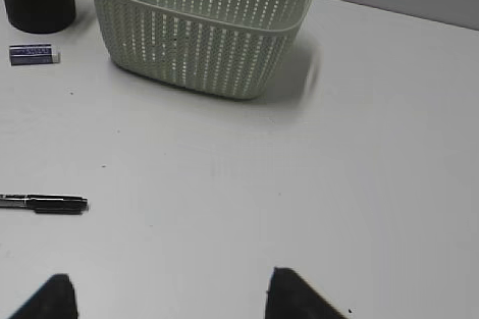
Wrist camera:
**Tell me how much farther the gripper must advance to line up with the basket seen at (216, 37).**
37.1cm

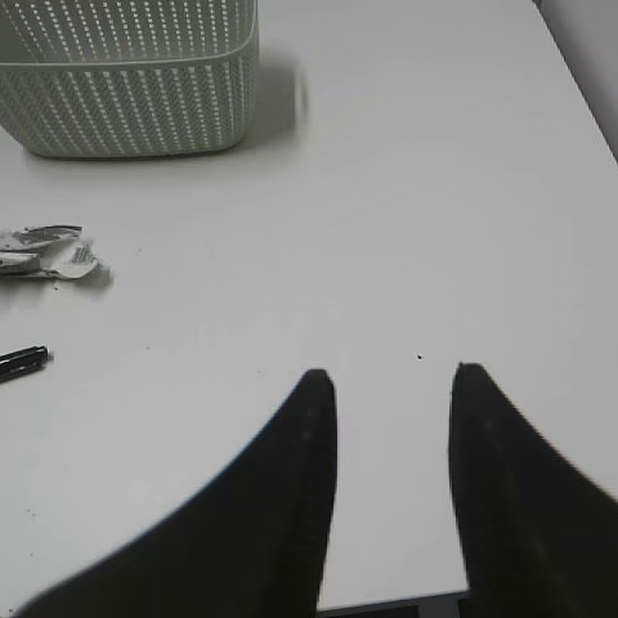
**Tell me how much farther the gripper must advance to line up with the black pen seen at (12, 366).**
22.2cm

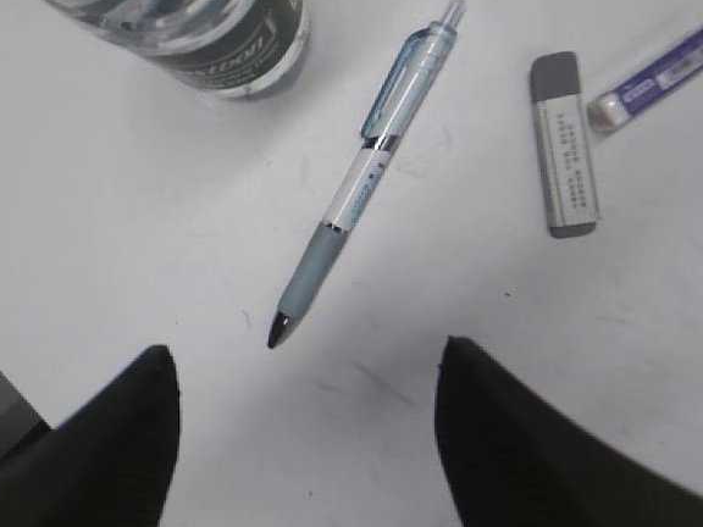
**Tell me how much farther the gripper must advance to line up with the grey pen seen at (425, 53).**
13.1cm

